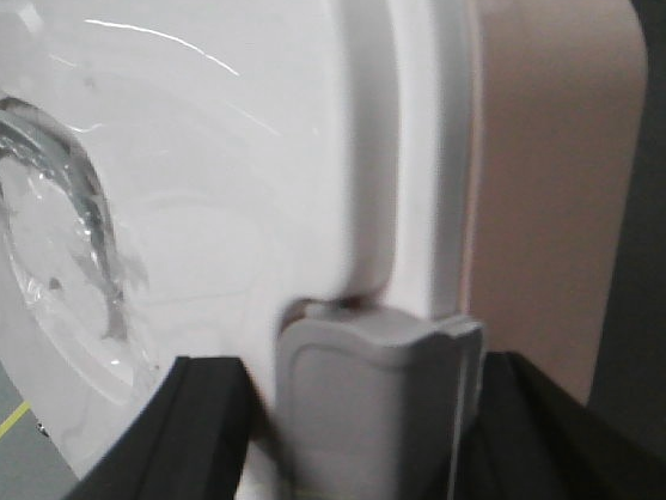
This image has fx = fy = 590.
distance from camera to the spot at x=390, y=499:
9.4 cm.
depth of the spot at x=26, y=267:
25.7 cm.
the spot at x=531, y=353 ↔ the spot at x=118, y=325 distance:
12.0 cm.
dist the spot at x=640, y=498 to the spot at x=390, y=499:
3.8 cm.
